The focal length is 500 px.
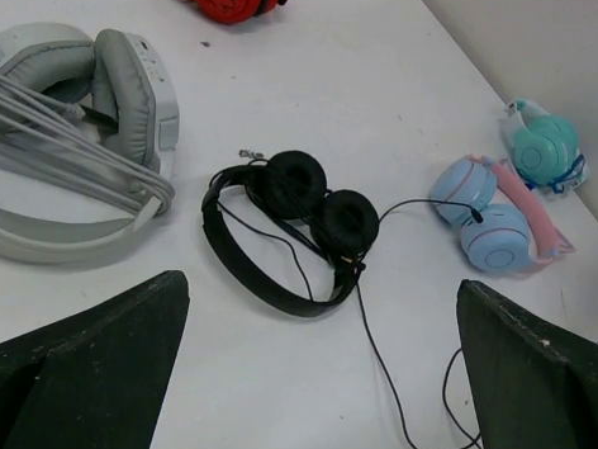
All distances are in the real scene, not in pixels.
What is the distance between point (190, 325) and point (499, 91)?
73.5 cm

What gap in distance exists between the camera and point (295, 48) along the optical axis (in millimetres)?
685

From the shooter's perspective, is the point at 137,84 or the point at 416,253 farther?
the point at 416,253

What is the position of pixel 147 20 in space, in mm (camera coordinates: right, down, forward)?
(-174, -235, 589)

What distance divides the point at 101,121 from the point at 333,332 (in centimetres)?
27.3

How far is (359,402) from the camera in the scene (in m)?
0.439

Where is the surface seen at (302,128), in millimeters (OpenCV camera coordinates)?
(5, -115, 602)

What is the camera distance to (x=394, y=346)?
1.596 ft

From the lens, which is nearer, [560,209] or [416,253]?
[416,253]

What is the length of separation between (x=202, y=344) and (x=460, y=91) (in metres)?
0.628

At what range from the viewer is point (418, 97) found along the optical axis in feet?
2.482

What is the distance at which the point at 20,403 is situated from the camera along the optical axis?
7.8cm

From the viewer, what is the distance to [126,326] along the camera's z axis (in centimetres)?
11.3

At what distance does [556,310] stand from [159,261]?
50.2cm

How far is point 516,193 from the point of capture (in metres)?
0.677

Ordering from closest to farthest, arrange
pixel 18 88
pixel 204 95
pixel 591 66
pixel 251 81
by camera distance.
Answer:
pixel 18 88 < pixel 204 95 < pixel 251 81 < pixel 591 66

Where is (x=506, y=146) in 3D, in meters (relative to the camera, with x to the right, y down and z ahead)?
(0.340, -0.128, 0.791)

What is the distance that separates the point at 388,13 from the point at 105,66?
59.1cm

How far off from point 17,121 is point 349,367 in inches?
13.18

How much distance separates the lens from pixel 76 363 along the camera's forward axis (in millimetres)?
93

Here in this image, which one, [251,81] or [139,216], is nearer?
[139,216]

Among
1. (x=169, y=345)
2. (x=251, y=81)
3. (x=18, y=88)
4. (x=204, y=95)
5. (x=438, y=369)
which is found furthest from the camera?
(x=251, y=81)

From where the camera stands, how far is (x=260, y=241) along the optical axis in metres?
0.488
